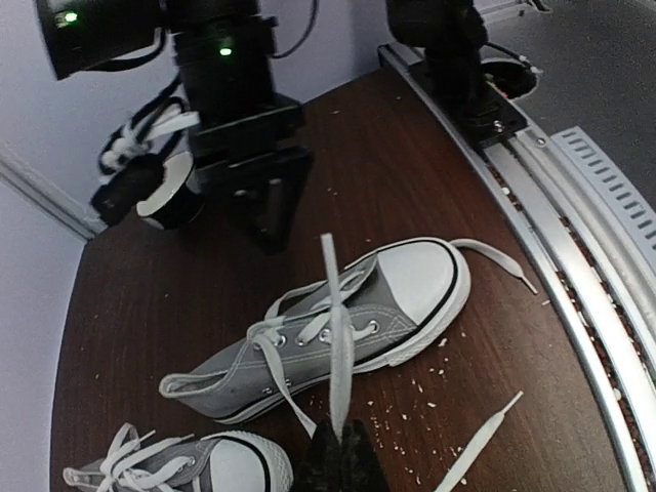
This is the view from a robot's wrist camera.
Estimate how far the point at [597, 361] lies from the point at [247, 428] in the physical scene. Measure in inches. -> 11.2 inches
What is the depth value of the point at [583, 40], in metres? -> 0.337 metres
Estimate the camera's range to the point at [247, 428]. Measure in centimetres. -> 27.1 centimetres
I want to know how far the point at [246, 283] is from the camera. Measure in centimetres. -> 35.7 centimetres
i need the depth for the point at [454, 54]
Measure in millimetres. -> 295 millimetres
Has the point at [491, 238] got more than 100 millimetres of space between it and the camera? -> yes
